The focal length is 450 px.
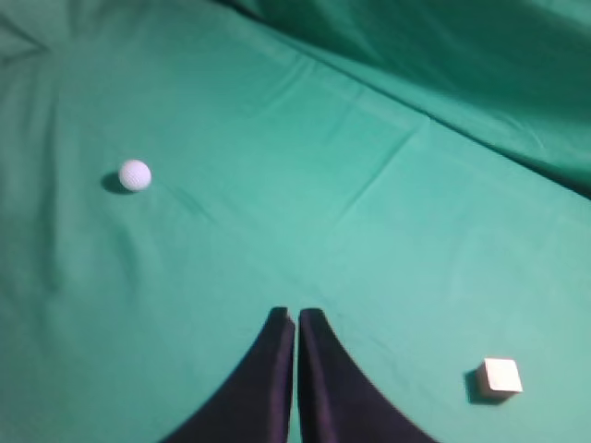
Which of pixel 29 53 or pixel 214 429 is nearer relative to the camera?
pixel 214 429

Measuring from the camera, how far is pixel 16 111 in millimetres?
716

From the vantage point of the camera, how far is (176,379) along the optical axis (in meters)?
0.477

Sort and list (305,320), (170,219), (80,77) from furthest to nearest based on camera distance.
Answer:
(80,77) → (170,219) → (305,320)

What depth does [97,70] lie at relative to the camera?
0.778 m

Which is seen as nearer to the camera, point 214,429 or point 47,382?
point 214,429

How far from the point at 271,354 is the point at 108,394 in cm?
45.3

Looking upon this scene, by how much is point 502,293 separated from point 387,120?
12.40 inches

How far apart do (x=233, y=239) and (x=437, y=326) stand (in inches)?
10.54

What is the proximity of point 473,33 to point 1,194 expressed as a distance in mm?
680

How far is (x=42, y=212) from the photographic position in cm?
60.0

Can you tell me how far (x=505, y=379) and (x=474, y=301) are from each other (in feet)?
0.337

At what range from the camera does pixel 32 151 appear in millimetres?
666

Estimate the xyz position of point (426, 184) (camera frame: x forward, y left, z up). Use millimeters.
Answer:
(646, -183, 29)

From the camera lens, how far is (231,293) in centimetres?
53.9

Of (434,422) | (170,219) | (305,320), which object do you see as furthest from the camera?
(170,219)

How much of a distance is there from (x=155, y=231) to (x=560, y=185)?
1.854ft

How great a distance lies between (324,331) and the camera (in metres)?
0.100

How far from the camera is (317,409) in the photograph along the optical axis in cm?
7.2

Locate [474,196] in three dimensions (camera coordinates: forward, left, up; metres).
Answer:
(0.635, -0.246, 0.012)

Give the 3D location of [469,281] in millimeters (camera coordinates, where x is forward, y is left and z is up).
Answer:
(554, -209, -94)

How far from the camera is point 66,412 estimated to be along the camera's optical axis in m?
0.455

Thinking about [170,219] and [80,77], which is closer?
[170,219]
